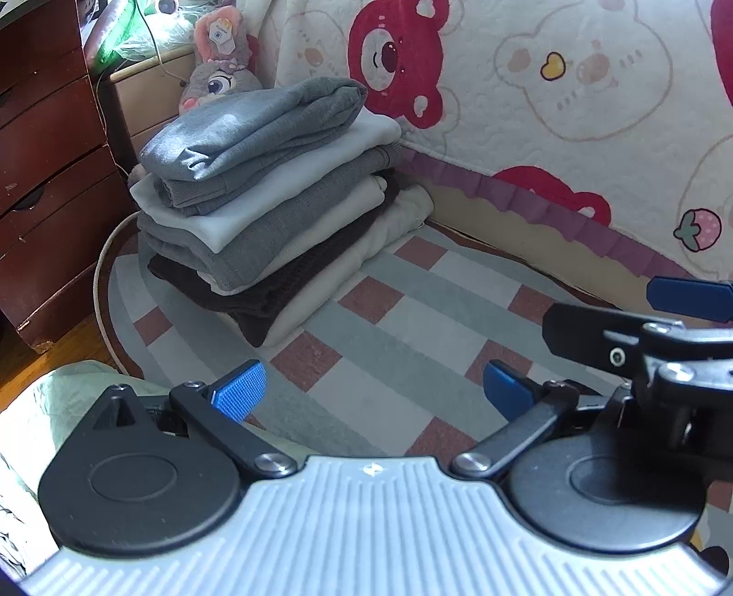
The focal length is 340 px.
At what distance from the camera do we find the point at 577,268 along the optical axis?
470mm

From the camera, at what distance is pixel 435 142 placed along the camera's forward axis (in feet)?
1.674

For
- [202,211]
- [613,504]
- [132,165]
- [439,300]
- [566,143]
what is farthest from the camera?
[132,165]

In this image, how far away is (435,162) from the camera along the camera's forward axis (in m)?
0.532

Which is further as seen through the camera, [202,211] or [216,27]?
[216,27]

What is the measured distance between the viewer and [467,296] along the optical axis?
500mm

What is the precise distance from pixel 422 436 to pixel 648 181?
1.391 ft

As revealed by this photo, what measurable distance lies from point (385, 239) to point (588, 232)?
0.315 m

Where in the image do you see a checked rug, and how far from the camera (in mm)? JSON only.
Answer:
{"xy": [412, 330], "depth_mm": 463}

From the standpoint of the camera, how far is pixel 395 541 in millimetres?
44

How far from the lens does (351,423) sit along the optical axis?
1.232ft

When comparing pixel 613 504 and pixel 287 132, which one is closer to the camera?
pixel 613 504

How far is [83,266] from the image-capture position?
479mm

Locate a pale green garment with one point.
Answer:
[50,412]

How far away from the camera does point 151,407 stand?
83 mm

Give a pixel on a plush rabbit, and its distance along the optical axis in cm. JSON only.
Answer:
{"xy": [220, 77], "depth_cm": 59.2}

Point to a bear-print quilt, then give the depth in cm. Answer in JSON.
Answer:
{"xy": [572, 92], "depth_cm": 32.6}

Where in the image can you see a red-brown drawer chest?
[46, 183]

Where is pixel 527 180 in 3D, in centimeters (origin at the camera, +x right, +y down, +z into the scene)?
(22.8, -16.4, 44.5)

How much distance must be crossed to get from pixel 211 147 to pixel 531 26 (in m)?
0.412

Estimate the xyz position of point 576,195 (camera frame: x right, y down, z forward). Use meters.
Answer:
(0.286, -0.137, 0.405)

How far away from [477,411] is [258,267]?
0.957 ft
